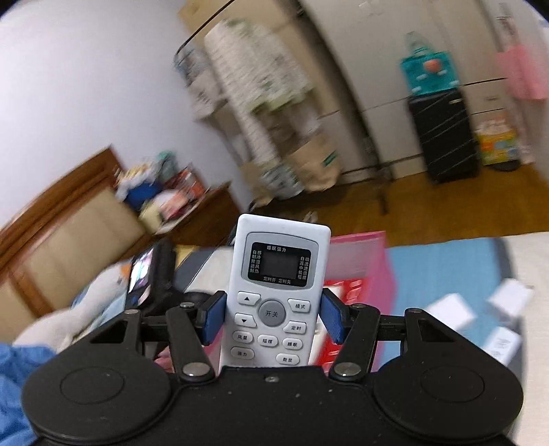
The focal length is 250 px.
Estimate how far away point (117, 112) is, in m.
1.185
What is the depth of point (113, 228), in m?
1.066
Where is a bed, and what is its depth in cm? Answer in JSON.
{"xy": [446, 261], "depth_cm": 34.9}
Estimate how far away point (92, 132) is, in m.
1.079
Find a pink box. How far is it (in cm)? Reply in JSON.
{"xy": [360, 261], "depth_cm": 38.3}
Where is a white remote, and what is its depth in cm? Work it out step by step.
Location: (275, 292)
Edges: (228, 289), (320, 301)
Size in the image = √((320 − 228)² + (301 − 289)²) = 93 px
True size ≈ 4.4 cm
Distance = focal length × true size ÷ size in the image = 250 × 4.4 ÷ 93 = 11.8 cm
